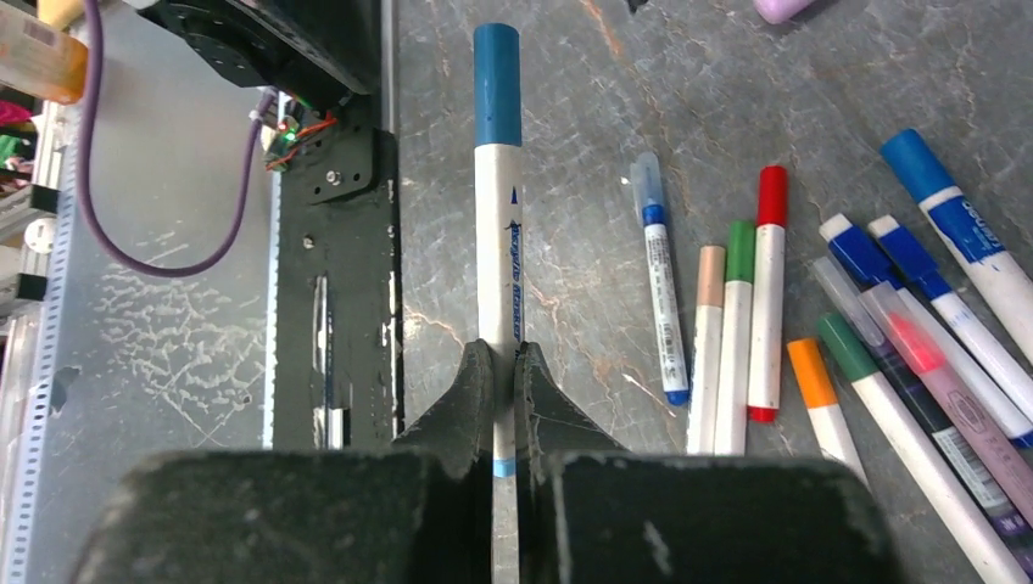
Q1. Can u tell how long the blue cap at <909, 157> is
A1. Approximately 3.0 cm.

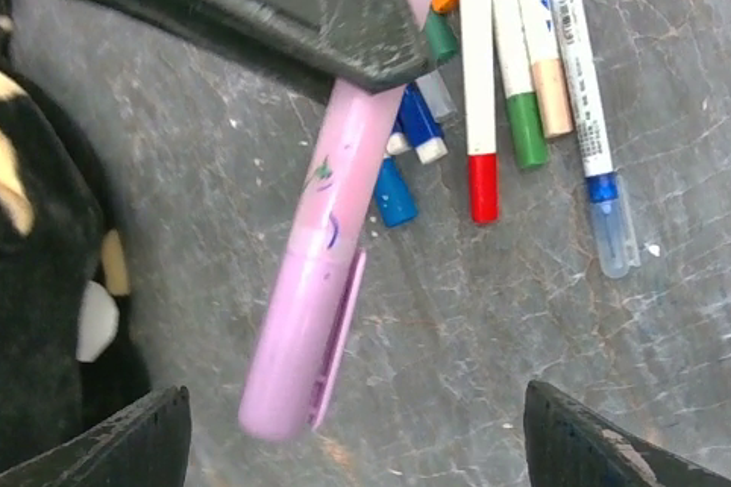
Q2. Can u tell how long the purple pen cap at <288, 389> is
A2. Approximately 3.8 cm.

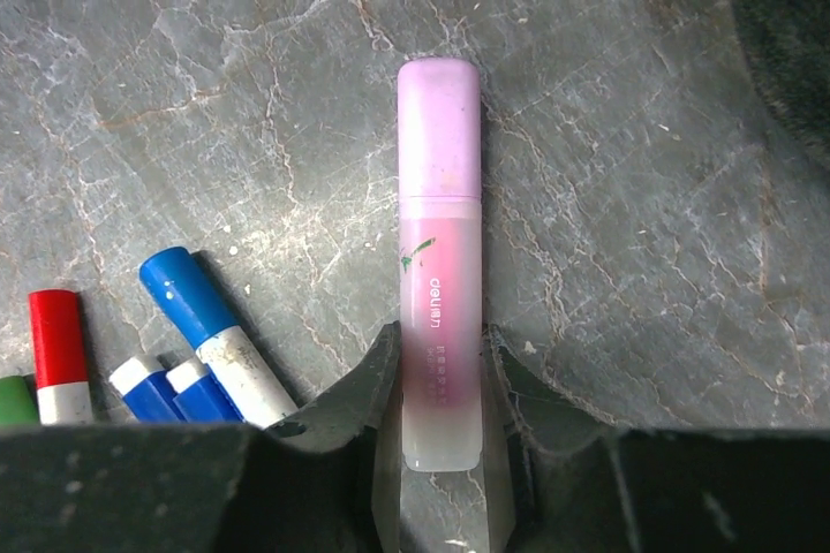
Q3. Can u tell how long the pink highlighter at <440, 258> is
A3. Approximately 11.5 cm.

